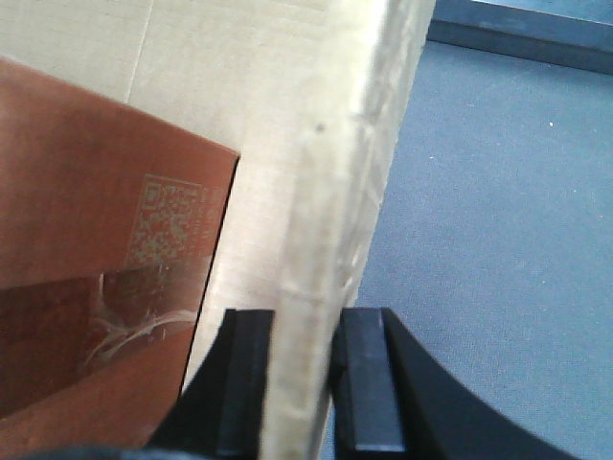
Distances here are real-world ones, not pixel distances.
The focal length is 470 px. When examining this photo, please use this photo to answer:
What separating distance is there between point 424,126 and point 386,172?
55.4cm

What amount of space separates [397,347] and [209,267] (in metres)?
0.172

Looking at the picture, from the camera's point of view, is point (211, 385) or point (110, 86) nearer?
point (211, 385)

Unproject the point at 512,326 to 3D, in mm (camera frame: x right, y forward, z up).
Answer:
(221, 507, -120)

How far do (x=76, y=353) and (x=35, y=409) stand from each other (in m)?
0.019

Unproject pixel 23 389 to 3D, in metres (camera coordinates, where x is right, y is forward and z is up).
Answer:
(-0.078, 0.131, -0.048)

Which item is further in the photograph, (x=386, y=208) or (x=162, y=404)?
(x=386, y=208)

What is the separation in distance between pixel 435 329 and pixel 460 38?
0.420m

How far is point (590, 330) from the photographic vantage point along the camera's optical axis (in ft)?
1.648

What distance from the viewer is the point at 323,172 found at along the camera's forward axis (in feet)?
0.232

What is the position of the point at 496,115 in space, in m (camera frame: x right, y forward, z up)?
(0.277, 0.689, 0.142)

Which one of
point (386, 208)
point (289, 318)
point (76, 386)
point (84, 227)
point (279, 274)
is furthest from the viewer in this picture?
point (386, 208)

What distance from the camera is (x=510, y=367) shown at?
48.2 centimetres

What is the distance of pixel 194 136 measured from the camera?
190 mm

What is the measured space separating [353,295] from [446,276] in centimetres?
44.0

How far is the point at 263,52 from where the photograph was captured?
0.264 m

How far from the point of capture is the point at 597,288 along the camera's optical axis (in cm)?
53.0

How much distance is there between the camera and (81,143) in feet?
0.407

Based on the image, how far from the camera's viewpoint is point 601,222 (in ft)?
1.907

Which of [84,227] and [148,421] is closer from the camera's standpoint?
[84,227]

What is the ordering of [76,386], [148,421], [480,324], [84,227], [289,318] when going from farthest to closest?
[480,324], [148,421], [76,386], [84,227], [289,318]

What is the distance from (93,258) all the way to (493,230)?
52.6 centimetres

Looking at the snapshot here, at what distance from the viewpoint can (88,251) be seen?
0.136 metres
